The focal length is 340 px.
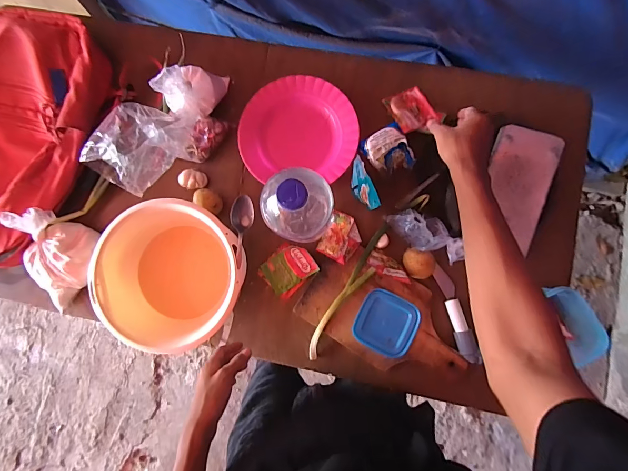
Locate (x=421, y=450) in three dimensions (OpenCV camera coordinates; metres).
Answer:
(0.118, 0.239, 0.409)

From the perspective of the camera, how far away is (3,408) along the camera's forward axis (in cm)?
134.3

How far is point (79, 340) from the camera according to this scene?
1.37 m

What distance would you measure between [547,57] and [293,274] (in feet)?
2.94

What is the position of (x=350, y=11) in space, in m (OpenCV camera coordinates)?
(0.089, -0.560, 0.843)

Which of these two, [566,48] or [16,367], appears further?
[16,367]

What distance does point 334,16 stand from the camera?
2.841ft

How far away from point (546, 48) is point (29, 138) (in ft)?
4.04

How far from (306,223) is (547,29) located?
2.736 ft

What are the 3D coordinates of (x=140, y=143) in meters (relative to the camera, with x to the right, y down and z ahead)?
(-0.251, -0.133, 0.472)

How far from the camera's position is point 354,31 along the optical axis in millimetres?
908

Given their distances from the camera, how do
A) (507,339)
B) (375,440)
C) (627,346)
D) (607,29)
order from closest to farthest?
(507,339) → (375,440) → (607,29) → (627,346)

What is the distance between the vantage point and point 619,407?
4.270 ft

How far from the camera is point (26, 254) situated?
57.4cm

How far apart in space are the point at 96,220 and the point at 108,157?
177 mm

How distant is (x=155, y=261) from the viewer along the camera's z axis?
0.63 m

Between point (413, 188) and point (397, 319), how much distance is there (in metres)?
0.23

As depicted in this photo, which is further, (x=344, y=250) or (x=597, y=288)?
(x=597, y=288)

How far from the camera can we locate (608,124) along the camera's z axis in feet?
3.93

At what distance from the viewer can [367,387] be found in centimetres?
64.0

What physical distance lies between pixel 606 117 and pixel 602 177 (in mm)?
341

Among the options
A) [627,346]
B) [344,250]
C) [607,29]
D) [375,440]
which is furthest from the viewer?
[627,346]

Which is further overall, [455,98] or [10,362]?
[10,362]
